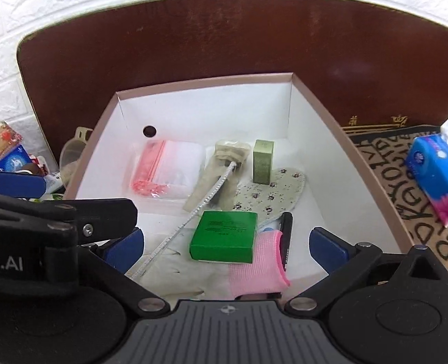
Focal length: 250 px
**Checking: how far is the small olive carton at pixel (263, 162) from my camera right now? I need it in inches. Digits only.**
12.3

**Checking: how far is the patterned cloth at pixel (428, 219) from my camera right now? I need it in inches. Digits only.**
10.8

**Checking: how far is the pink glove cuff at pixel (262, 261) from my camera right now? I need it in inches. Digits only.**
9.5

